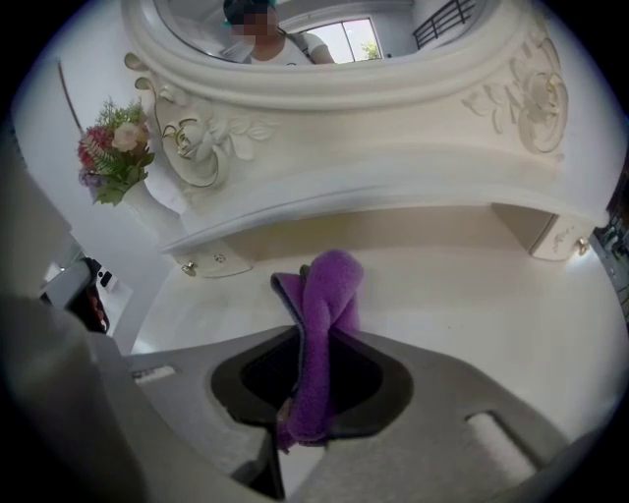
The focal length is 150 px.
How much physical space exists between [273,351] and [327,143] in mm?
210

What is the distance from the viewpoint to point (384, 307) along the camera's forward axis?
0.124 m

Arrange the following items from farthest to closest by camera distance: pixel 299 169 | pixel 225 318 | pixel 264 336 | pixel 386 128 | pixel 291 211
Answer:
1. pixel 299 169
2. pixel 225 318
3. pixel 386 128
4. pixel 291 211
5. pixel 264 336

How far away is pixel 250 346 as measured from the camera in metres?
0.066

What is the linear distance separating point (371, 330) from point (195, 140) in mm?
308

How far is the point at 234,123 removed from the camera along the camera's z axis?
14.3 cm

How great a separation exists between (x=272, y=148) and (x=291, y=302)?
0.191m

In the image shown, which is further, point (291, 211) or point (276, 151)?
point (276, 151)

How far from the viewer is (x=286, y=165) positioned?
0.186 m

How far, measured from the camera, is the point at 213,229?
0.404 ft

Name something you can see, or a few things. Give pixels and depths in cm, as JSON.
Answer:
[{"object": "purple cloth", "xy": [320, 323], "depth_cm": 9.4}]

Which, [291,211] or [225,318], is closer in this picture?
[291,211]

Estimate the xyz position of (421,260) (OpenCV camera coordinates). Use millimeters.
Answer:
(113, 10, 140)

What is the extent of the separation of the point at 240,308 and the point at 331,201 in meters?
0.164

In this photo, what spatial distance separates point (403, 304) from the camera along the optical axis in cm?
12.0

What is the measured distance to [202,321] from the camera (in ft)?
0.544

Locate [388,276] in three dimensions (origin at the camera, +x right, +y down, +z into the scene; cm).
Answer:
(7.4, 2.5, 14.2)

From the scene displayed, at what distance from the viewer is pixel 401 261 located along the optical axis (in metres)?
0.148
